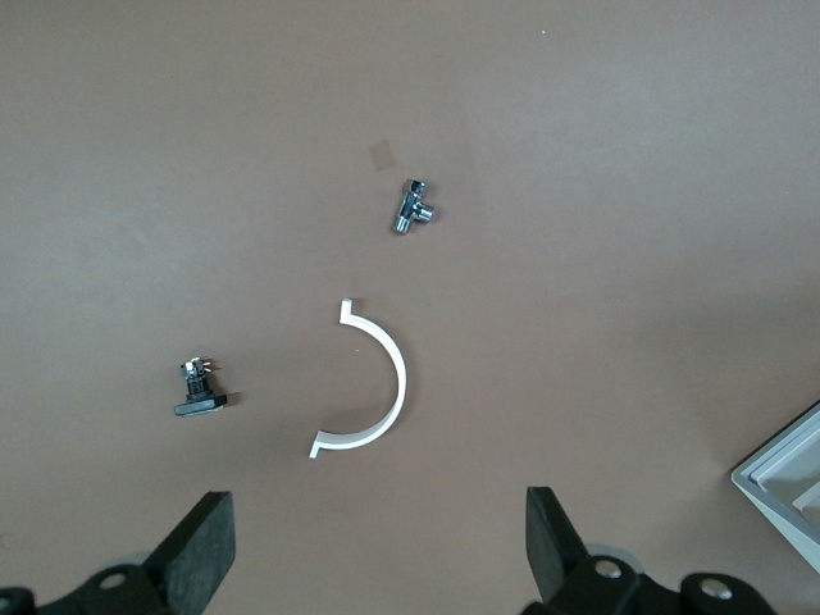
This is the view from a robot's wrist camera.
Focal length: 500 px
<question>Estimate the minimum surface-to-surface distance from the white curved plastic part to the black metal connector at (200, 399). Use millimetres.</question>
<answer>approx. 113 mm</answer>
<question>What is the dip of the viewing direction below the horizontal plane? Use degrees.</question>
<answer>approx. 81 degrees</answer>
